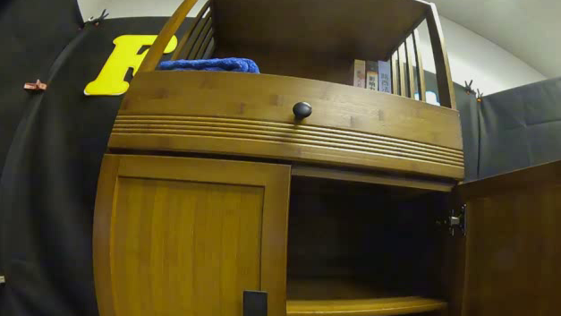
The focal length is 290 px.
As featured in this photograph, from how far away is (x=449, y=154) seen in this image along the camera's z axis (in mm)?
417

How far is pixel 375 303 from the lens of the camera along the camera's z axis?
38.7 centimetres

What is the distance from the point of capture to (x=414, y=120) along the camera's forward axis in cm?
43.9

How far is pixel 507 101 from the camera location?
106.9 cm

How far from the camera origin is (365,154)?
0.41 metres

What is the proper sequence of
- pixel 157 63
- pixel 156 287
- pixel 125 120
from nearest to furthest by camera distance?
pixel 156 287
pixel 125 120
pixel 157 63

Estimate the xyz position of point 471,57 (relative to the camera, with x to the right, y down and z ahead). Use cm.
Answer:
(142.7, -100.0, 179.6)

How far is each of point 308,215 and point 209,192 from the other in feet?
1.33

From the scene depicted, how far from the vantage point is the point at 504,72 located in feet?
5.95

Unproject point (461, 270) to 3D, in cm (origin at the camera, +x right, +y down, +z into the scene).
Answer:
(27.2, 19.2, 34.0)

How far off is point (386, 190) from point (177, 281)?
1.246 ft

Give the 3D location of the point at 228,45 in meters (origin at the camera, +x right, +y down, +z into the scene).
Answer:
(-0.204, -0.455, 0.943)

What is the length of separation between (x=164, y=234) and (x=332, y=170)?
0.26 m

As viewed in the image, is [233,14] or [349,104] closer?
[349,104]

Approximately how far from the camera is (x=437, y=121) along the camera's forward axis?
1.451 ft

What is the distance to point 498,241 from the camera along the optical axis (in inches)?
12.16

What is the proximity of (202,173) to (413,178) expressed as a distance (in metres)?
0.32

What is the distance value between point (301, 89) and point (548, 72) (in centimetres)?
320.8

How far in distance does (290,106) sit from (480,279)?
42.1 centimetres

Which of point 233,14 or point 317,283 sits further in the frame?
point 233,14

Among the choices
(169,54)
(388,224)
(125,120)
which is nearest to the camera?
(125,120)

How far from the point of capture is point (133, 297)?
32.2cm

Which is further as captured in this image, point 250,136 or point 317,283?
point 317,283
